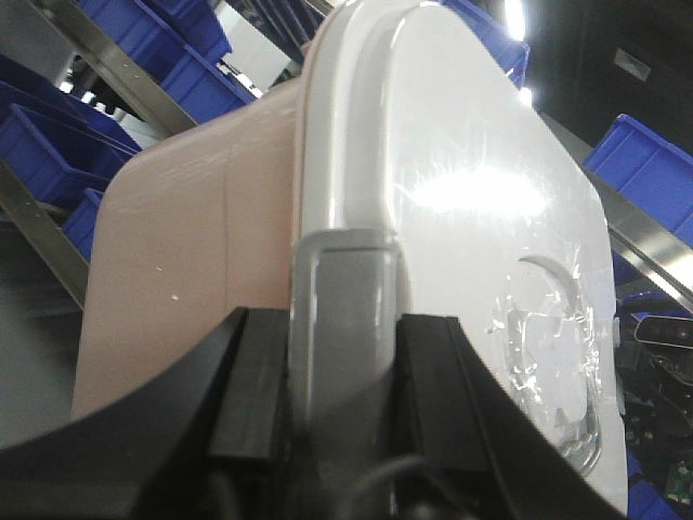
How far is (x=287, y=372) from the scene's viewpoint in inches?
3.83

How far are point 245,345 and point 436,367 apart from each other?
0.035m

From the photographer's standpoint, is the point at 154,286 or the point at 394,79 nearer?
the point at 394,79

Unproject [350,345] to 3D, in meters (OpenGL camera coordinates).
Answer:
(0.003, -0.021, -0.101)

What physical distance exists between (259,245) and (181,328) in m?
0.043

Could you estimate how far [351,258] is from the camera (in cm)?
10.6

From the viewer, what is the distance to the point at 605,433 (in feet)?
0.897

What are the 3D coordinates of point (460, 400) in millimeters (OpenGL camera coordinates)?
(20, -26, -84)

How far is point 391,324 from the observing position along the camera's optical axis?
10.4 cm

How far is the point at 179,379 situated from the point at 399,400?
39mm

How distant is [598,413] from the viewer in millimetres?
267

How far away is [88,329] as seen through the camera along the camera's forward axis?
8.69 inches

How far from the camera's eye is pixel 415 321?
107mm

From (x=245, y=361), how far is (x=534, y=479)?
0.050 metres

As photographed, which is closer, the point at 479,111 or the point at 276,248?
the point at 276,248

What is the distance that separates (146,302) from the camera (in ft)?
0.597

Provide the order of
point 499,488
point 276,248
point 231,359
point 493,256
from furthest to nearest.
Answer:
point 493,256
point 276,248
point 231,359
point 499,488

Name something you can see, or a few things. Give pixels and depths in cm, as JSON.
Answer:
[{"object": "white bin", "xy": [185, 249], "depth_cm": 16.3}, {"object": "grey latch", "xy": [341, 294], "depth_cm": 10.5}]
